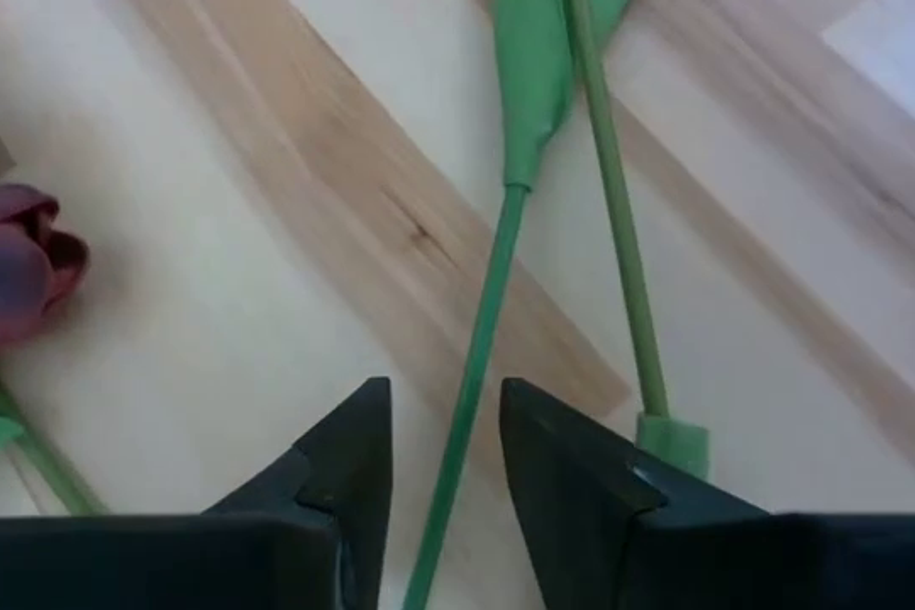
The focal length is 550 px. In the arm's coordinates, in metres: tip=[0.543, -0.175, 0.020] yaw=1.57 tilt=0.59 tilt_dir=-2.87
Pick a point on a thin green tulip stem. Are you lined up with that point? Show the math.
Thin green tulip stem: at (461, 407)
Where the gripper would land: (452, 409)
Gap right in the picture ≈ 0.002 m
Gap up in the picture ≈ 0.000 m
Picture right, in the arm's axes = (cos(yaw), sin(yaw)) = (cos(1.57), sin(1.57)) = (0.001, 1.000)
Picture up, in the arm's axes = (-sin(yaw), cos(yaw)) = (-1.000, 0.001)
Move = gap right · picture right + gap up · picture up = 0.002 · (0.001, 1.000) + 0.000 · (-1.000, 0.001) = (0.000, 0.002) m
Goal = tip + move = (0.543, -0.175) + (0.000, 0.002) = (0.543, -0.173) m
Distance to move = √(0.000² + 0.002²) = 0.002 m
Lined up (within 0.02 m)? 0.002 < 0.02, so yes
